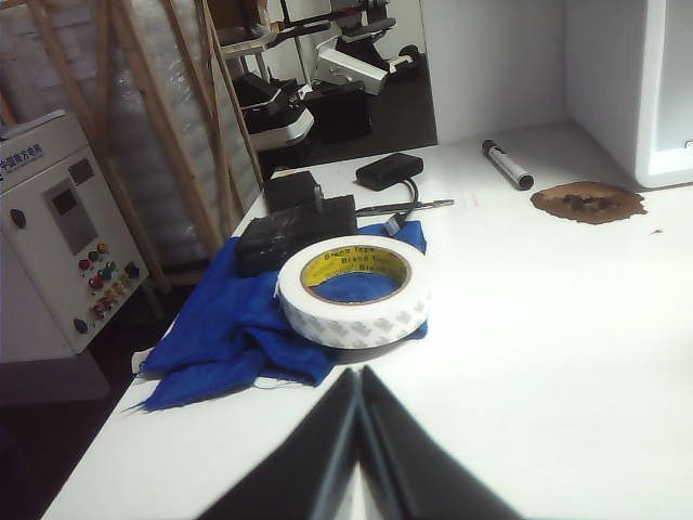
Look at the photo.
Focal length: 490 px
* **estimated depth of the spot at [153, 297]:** 222.7 cm
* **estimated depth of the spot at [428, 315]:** 38.3 cm
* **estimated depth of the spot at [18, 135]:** 155.1 cm
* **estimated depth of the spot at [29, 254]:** 154.1 cm
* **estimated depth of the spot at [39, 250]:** 158.3 cm
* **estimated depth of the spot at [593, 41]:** 53.1 cm
